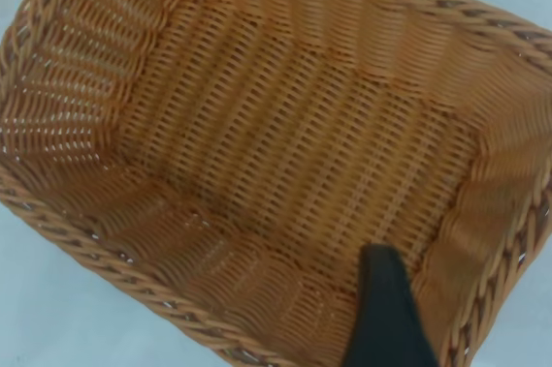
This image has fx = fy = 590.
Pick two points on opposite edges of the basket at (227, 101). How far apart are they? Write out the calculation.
True size ≈ 28.9 cm
Edge pixels: (8, 29), (532, 260)
Apparent size = √((532 − 8)² + (260 − 29)²) = 573 px
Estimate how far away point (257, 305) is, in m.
0.31
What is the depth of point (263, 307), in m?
0.31
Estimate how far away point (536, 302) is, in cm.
32.8
